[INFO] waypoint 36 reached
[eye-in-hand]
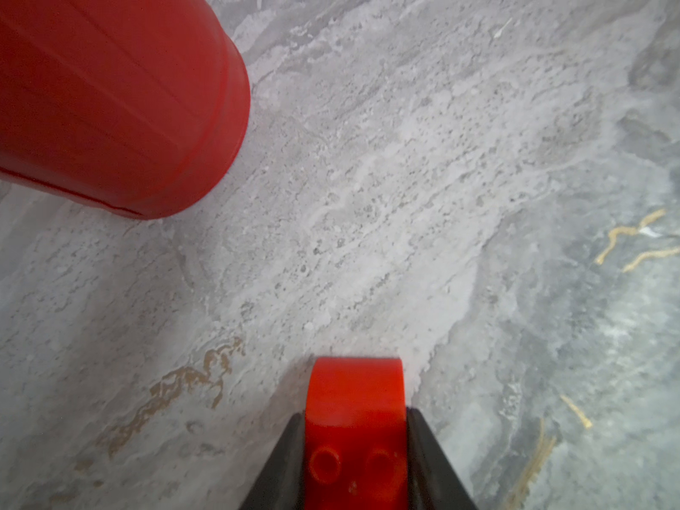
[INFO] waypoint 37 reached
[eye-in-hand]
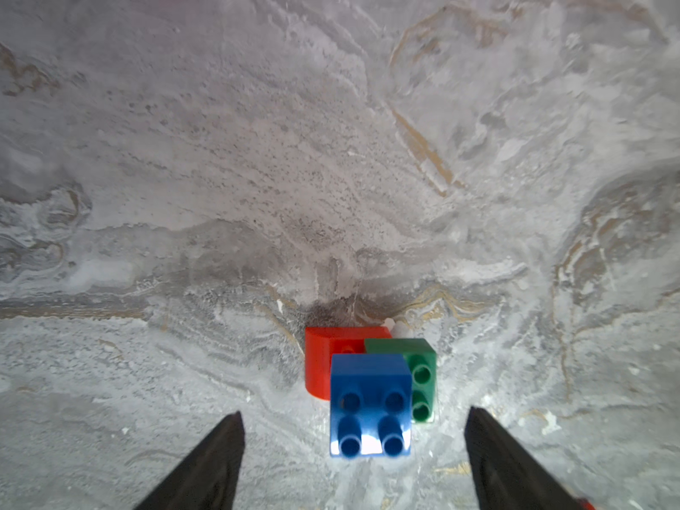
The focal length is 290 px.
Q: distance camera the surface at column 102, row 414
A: 16.6 cm.
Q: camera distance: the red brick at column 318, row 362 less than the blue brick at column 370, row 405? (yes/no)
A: No.
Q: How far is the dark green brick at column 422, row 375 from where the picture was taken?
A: 12.6 cm.
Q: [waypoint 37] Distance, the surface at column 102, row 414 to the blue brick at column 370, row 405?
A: 15.8 cm.
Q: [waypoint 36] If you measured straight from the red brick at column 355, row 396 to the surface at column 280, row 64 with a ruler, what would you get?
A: 12.9 cm.
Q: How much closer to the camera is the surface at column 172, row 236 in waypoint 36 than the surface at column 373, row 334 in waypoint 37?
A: 2.3 cm.
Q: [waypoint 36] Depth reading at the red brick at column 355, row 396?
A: 8.6 cm.
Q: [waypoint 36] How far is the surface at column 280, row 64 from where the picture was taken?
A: 12.8 cm.
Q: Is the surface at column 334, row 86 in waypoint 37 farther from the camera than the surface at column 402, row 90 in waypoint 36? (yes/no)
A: Yes.
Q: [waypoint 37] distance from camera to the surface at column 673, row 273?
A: 15.9 cm.
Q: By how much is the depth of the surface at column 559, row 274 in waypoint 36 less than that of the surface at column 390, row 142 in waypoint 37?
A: 5.5 cm.
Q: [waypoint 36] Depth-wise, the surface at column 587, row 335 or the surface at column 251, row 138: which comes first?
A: The surface at column 587, row 335.
